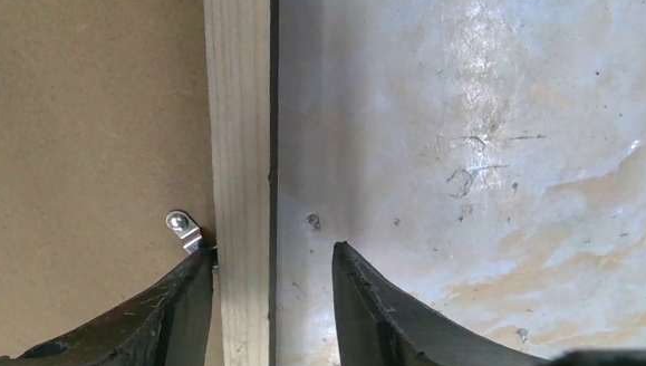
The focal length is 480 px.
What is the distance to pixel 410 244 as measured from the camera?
0.514ft

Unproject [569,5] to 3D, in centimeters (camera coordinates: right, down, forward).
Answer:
(6.1, -4.4, 12.4)

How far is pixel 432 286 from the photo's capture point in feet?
0.54

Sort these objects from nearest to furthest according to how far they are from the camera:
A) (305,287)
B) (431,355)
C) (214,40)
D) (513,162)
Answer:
1. (431,355)
2. (214,40)
3. (513,162)
4. (305,287)

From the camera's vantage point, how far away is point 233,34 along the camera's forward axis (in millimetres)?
111

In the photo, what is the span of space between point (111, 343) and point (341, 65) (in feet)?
0.30

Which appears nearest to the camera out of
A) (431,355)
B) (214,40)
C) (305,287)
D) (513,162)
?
(431,355)

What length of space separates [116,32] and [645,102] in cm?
14.2

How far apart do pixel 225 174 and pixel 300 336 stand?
7.8 cm

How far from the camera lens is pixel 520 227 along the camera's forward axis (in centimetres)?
15.3

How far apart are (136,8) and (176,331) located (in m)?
0.08

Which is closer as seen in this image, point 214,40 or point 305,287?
point 214,40

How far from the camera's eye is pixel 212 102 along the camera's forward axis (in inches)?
4.68

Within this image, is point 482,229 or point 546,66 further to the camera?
point 482,229

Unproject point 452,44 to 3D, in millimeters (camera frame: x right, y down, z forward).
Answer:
(33, -36, 128)

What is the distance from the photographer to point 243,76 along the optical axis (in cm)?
11.6

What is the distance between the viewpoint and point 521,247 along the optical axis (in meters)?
0.16

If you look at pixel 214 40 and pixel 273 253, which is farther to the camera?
pixel 273 253

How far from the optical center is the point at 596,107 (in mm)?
135

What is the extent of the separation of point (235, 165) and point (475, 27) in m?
0.07

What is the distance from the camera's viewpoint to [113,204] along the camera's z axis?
0.14 m

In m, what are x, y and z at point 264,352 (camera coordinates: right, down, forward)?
(-0.019, 0.055, 0.154)

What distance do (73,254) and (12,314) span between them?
0.129 feet
